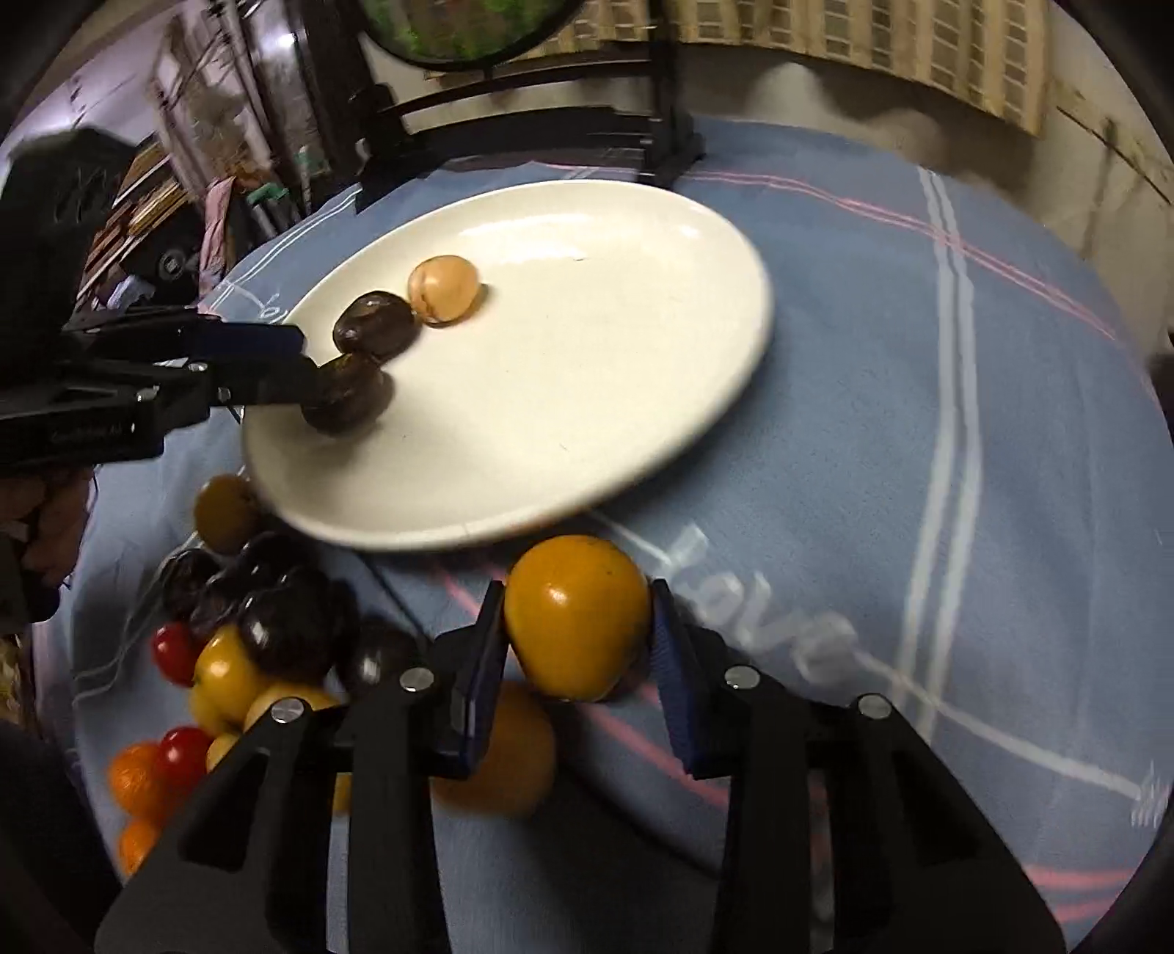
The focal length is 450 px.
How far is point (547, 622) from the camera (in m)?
0.10
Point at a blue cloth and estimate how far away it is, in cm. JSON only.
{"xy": [919, 439], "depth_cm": 13.5}
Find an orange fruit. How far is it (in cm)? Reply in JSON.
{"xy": [577, 624], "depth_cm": 9.8}
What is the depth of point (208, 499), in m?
0.16
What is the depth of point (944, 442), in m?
0.13
